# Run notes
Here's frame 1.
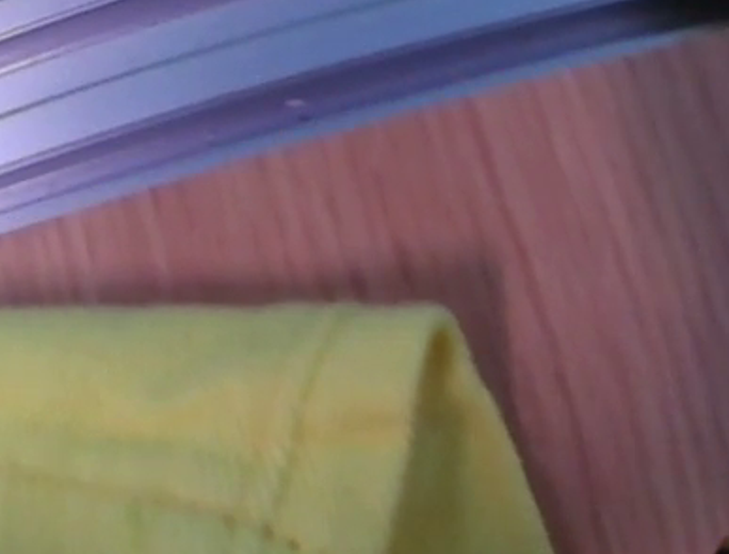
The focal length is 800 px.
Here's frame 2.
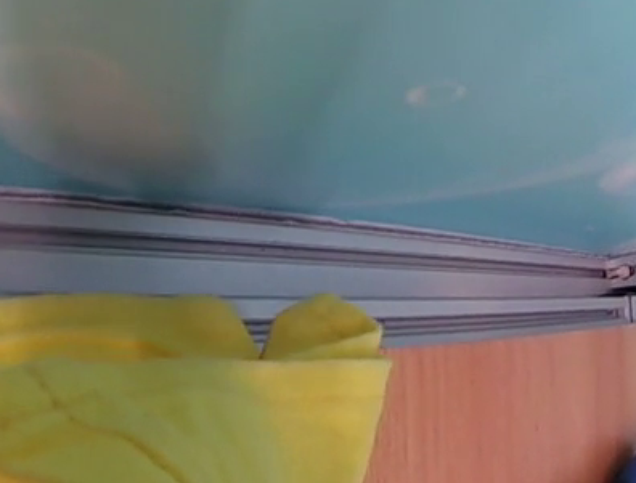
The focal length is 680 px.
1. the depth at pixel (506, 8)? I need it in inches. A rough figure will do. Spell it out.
six inches
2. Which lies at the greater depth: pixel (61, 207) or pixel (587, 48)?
pixel (61, 207)
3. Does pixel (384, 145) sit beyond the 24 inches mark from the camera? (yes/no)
no
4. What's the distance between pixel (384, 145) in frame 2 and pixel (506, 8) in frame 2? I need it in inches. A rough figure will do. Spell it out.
four inches
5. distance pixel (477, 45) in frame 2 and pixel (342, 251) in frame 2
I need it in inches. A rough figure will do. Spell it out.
eight inches
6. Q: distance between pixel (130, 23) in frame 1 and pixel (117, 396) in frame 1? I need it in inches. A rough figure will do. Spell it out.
four inches
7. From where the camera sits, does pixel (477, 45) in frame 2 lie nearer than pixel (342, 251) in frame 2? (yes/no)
yes
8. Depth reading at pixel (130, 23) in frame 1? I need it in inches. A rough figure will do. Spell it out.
six inches
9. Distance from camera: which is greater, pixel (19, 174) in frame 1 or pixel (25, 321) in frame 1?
pixel (19, 174) in frame 1
